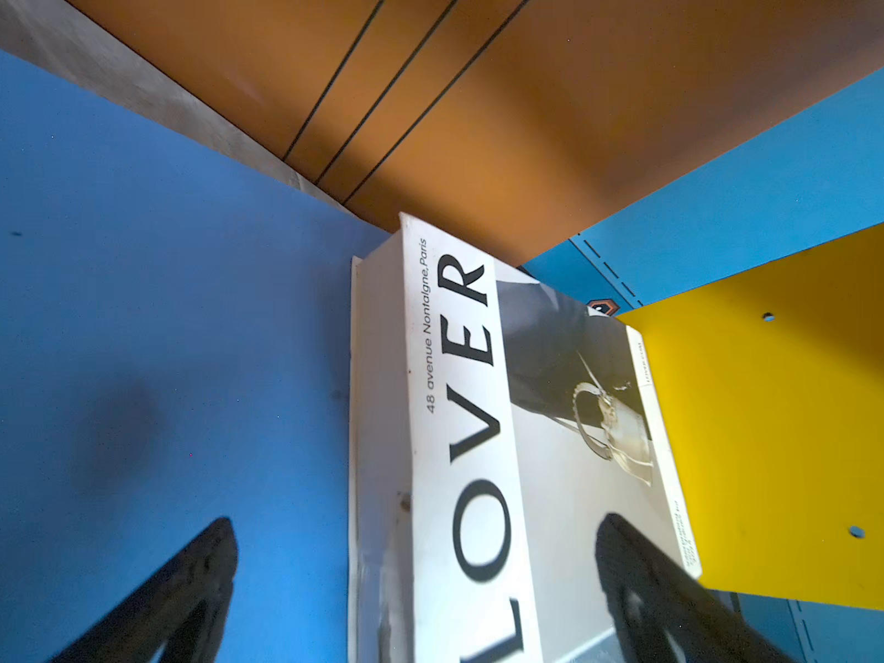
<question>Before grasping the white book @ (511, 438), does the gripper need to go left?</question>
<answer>Nope.</answer>
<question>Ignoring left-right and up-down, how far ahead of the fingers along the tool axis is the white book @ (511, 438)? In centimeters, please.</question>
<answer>7.1 centimeters.</answer>
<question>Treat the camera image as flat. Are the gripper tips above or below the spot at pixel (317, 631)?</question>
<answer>Above.</answer>
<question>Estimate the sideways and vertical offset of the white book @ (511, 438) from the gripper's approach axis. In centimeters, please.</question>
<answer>4.5 centimeters to the right; 3.5 centimeters down.</answer>
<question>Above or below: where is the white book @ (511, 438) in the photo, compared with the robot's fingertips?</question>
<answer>Above.</answer>
